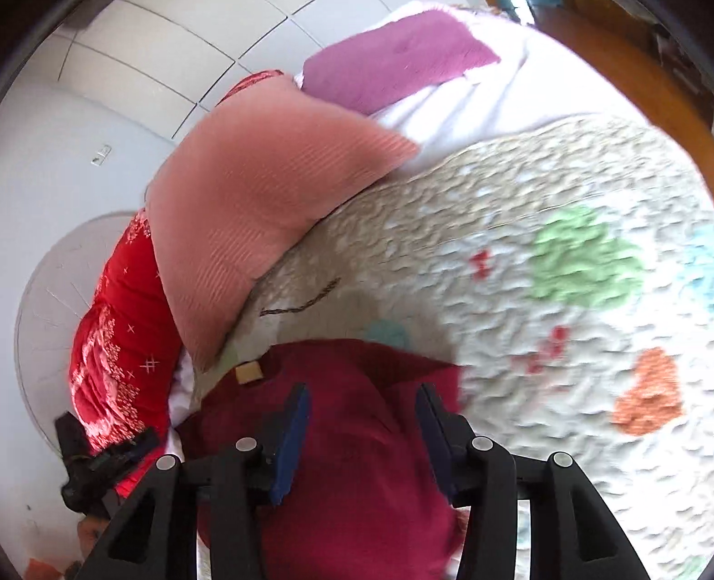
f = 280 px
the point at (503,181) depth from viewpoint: 21.4cm
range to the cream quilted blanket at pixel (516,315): 17.4cm
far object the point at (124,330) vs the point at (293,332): the point at (124,330)
